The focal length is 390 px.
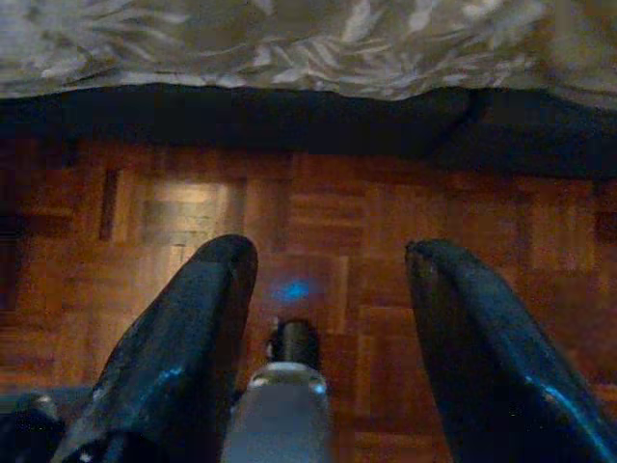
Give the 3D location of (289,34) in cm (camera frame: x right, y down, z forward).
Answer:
(-1.4, -16.9, 32.8)

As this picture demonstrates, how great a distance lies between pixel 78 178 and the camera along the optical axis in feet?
2.285

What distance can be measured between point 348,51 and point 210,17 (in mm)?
124

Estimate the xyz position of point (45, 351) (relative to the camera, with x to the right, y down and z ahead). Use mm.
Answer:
(-457, 213, 668)

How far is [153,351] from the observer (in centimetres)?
5.8

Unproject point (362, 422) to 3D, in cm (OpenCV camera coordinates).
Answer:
(9.8, 32.9, 65.1)

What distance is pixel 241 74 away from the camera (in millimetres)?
387

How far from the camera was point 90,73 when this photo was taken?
0.395m

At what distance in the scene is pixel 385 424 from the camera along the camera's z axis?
25.60 inches

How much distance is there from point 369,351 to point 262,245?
0.265m

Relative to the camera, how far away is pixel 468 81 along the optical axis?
15.96 inches

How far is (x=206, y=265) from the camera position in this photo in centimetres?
7.5

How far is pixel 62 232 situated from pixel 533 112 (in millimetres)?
764

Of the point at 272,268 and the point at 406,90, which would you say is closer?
the point at 406,90

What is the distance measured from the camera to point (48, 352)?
0.668 m

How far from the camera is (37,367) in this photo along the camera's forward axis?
66.5 cm

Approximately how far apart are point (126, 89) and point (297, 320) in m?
0.439

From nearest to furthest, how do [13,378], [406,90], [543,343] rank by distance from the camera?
[543,343]
[406,90]
[13,378]

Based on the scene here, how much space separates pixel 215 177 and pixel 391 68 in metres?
0.413

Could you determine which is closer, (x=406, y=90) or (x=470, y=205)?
(x=406, y=90)

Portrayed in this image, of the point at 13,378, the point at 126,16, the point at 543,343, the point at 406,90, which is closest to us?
the point at 543,343

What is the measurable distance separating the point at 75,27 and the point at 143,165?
0.392 m

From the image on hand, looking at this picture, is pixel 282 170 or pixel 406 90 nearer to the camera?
pixel 406 90
